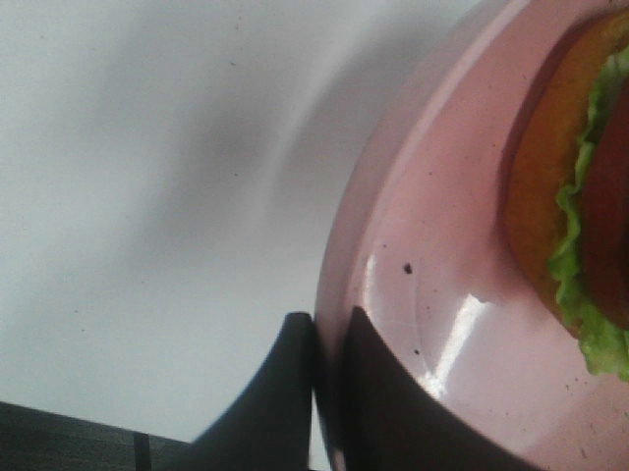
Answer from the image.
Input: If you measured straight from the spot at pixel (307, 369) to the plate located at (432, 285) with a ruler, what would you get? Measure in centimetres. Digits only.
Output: 5.7
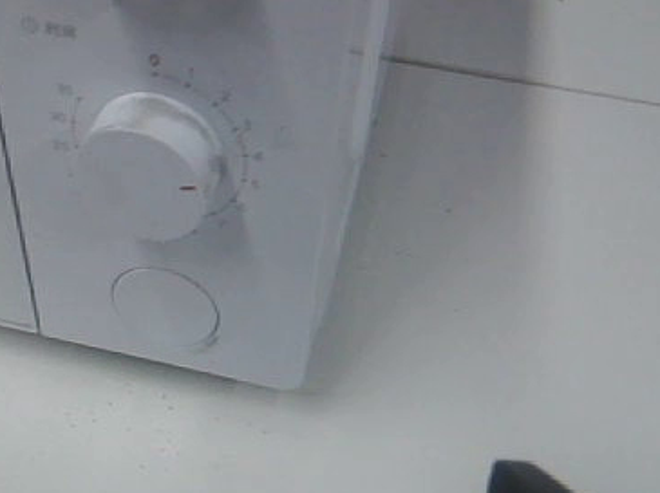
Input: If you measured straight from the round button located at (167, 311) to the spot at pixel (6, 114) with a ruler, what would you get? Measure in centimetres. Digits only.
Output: 7.8
